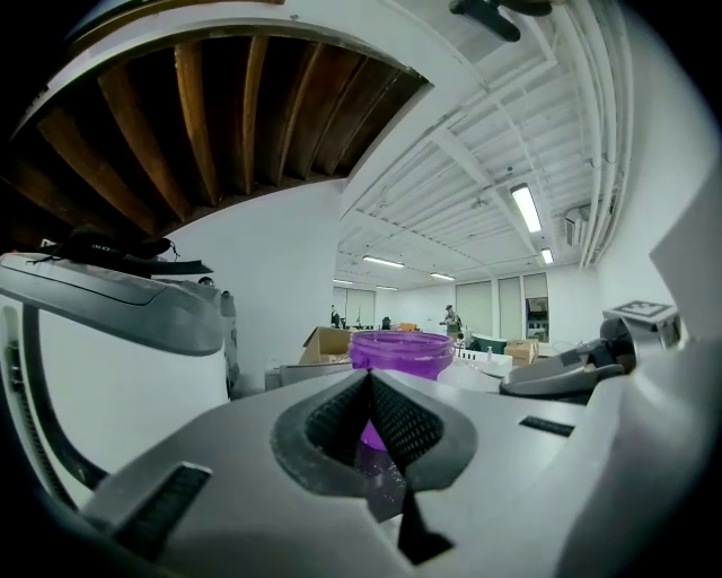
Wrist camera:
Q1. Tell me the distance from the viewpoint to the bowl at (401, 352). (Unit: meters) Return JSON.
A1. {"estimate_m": 0.19}

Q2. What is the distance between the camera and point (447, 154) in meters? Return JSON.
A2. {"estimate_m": 1.36}

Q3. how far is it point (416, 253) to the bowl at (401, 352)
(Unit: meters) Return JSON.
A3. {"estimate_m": 4.13}

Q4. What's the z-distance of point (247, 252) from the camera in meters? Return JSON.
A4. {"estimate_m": 1.20}

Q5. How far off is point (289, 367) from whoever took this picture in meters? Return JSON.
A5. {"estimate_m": 0.51}

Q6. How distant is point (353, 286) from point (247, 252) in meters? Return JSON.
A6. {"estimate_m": 4.17}

